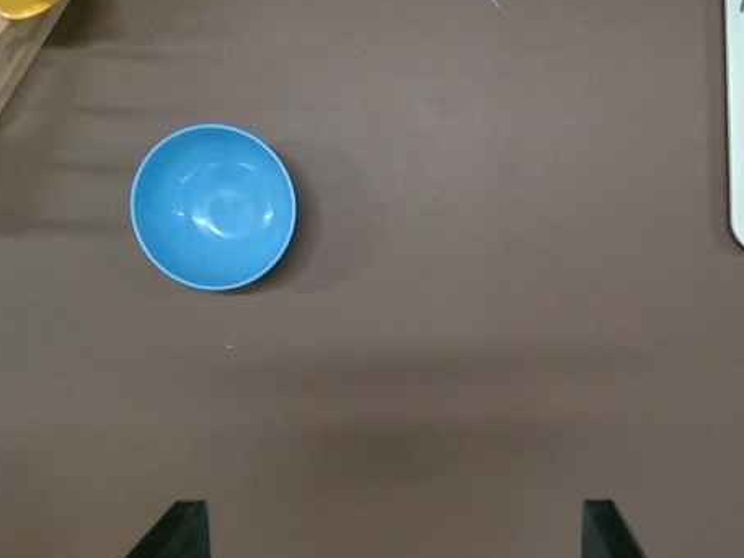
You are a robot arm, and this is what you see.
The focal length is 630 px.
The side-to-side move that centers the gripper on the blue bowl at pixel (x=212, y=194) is 18.6 centimetres left.
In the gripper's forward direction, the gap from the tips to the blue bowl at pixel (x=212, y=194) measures 39.4 centimetres.
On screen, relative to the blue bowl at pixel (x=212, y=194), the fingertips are lower.
